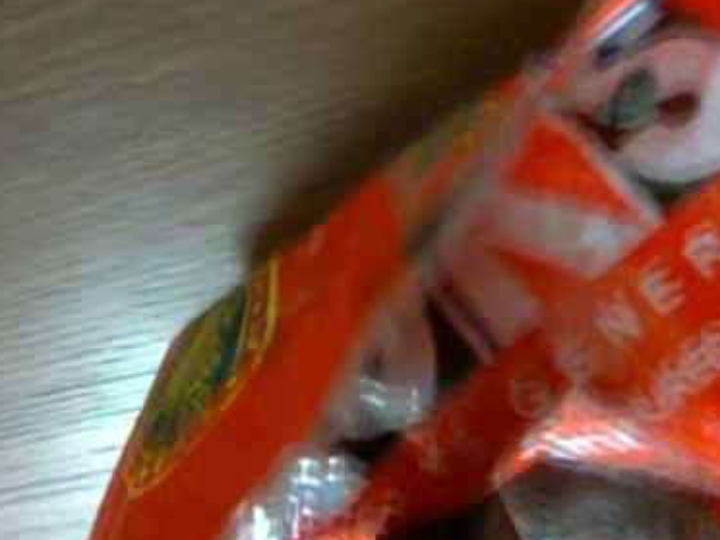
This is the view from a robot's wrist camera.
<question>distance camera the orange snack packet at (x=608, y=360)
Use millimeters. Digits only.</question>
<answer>69</answer>
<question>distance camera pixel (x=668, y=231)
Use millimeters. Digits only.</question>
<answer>66</answer>
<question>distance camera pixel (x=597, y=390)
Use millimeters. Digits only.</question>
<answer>70</answer>
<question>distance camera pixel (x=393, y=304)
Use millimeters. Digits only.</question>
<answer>74</answer>
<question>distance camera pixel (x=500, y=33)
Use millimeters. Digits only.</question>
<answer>75</answer>
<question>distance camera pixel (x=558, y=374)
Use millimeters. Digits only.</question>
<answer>70</answer>
